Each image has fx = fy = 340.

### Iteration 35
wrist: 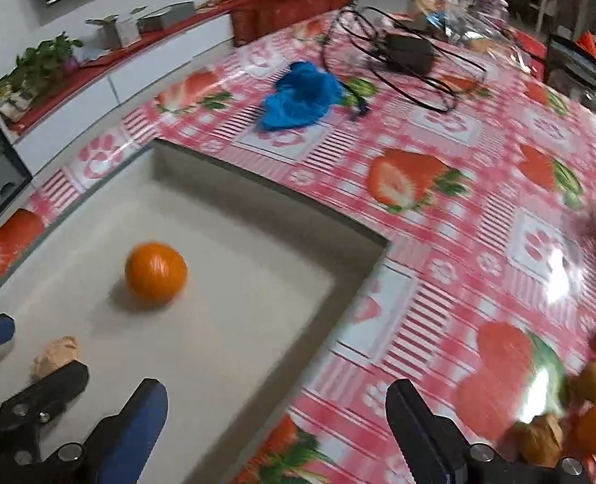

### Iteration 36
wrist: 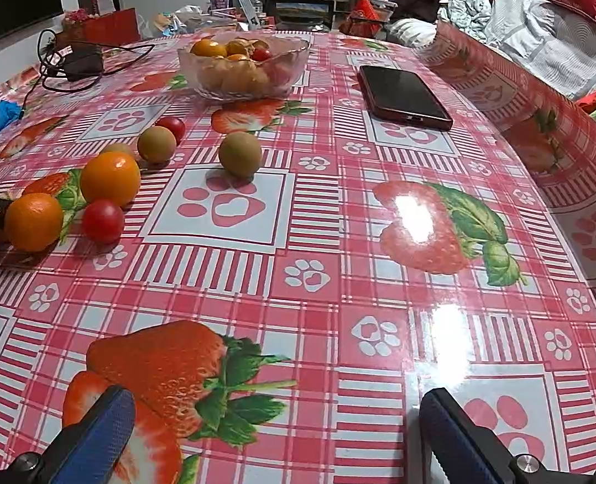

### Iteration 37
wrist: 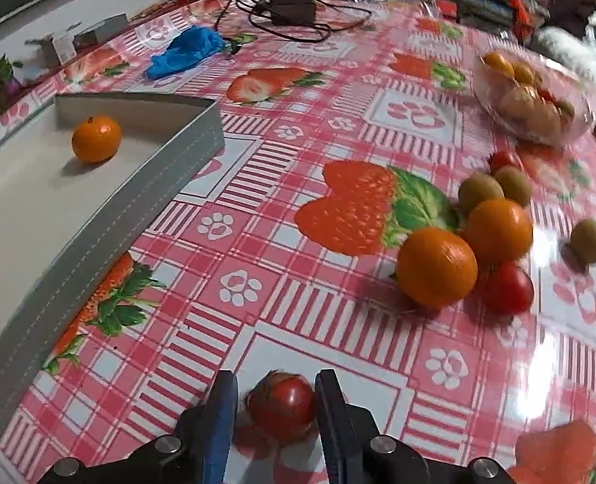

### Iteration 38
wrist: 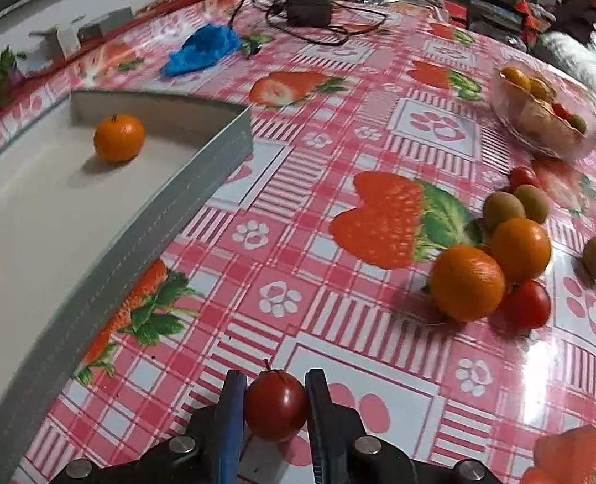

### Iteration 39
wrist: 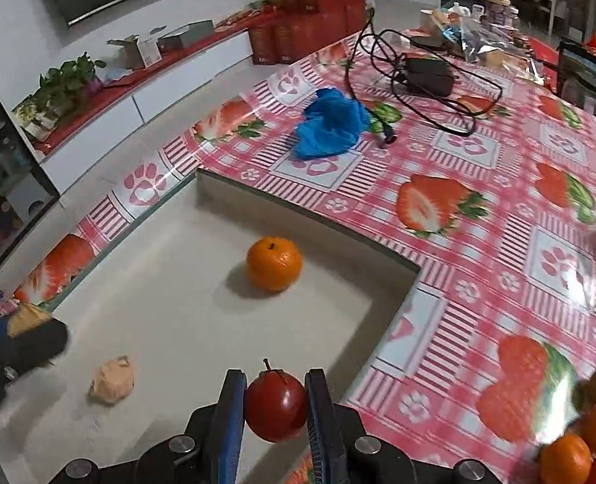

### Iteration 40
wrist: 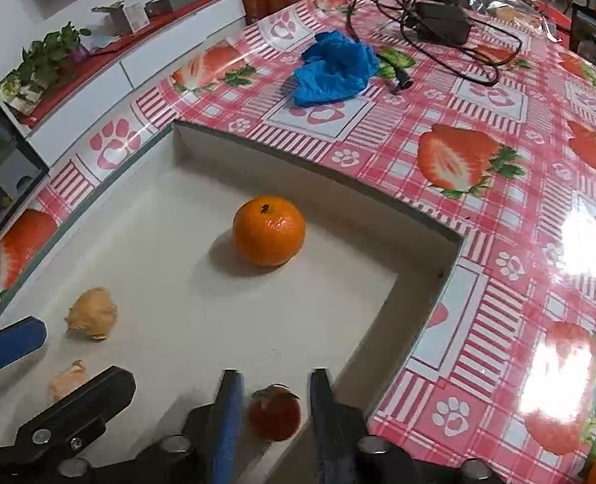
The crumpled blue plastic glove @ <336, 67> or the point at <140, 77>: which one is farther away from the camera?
point at <140, 77>

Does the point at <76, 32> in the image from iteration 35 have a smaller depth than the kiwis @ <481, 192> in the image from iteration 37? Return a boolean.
false

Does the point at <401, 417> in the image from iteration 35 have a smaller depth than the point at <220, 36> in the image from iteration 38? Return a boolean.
true

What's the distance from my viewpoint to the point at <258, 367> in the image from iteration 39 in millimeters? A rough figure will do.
196

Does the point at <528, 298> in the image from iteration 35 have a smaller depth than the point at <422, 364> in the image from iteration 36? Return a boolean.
false

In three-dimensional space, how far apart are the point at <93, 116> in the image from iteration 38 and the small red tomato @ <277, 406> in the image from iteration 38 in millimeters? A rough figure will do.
295

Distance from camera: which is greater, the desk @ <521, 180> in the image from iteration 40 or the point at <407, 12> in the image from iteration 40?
point at <407, 12> in the image from iteration 40

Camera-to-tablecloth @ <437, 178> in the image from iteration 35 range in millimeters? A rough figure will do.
263

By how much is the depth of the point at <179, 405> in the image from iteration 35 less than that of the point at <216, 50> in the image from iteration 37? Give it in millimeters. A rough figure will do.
198

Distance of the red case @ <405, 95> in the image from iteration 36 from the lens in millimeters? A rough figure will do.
303

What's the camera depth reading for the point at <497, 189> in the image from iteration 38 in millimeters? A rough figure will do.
206

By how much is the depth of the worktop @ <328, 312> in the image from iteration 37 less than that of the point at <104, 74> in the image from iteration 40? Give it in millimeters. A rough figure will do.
1063

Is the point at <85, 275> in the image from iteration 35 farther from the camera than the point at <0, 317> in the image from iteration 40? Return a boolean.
true

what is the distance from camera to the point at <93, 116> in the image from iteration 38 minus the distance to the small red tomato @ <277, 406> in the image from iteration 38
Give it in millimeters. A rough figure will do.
163

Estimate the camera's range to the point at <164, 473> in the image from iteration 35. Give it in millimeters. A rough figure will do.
131

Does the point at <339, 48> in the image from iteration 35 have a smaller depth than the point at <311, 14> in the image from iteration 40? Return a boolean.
false

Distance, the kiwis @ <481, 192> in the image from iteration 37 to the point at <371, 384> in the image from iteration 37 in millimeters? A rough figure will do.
115

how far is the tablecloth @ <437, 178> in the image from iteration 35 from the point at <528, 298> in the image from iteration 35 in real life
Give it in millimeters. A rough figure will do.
120

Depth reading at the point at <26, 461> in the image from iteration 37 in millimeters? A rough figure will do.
90

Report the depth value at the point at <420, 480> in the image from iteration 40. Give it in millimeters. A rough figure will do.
56

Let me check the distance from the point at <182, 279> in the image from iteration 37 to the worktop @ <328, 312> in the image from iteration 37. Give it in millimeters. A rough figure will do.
69

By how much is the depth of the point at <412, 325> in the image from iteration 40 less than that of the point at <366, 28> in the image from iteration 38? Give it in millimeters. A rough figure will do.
275

